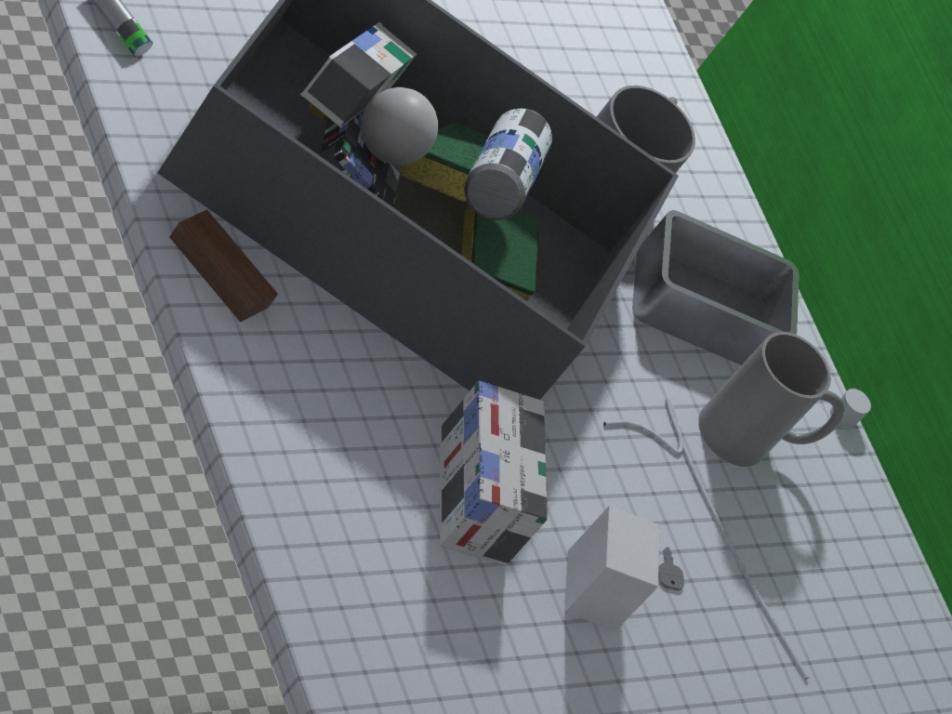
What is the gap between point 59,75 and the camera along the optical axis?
12.851ft

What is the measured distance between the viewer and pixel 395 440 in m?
2.689

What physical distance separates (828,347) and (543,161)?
0.559m

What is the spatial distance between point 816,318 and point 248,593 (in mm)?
916

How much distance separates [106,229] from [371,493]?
1245 millimetres

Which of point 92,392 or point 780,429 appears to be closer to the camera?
point 780,429

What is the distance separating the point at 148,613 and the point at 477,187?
95.3 centimetres

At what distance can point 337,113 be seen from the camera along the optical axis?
270.5 centimetres

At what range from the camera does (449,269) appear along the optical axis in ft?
8.816

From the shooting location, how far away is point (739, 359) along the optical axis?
9.658ft

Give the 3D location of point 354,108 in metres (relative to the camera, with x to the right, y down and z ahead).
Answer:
(-0.103, -0.210, 2.701)

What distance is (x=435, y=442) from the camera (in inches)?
106.68

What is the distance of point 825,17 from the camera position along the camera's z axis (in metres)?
3.243

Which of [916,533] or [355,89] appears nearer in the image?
[355,89]

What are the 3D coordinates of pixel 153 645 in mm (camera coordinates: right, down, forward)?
(-351, 315, 3480)

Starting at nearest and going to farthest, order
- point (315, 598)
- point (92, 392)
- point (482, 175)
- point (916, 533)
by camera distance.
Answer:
point (315, 598)
point (482, 175)
point (916, 533)
point (92, 392)

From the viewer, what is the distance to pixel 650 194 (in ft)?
9.491

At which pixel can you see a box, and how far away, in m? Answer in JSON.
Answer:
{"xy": [358, 73], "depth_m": 2.708}
